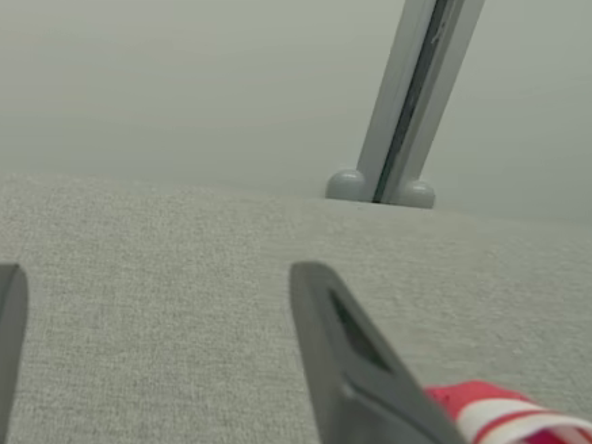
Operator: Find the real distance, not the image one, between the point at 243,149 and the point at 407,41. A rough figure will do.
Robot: around 197mm
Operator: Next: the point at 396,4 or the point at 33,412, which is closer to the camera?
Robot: the point at 33,412
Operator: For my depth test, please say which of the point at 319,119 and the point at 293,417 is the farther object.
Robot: the point at 319,119
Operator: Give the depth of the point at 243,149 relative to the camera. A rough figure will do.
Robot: around 723mm
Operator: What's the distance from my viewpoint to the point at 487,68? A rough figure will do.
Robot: around 707mm
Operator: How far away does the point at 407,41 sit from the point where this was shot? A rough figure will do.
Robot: around 691mm
